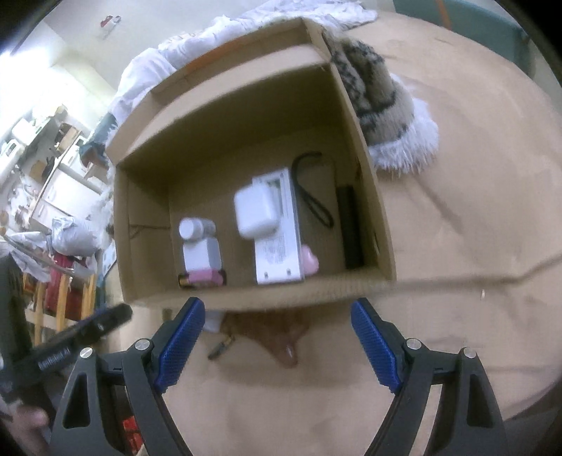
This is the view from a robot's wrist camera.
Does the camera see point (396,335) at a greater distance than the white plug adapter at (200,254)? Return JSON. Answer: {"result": false}
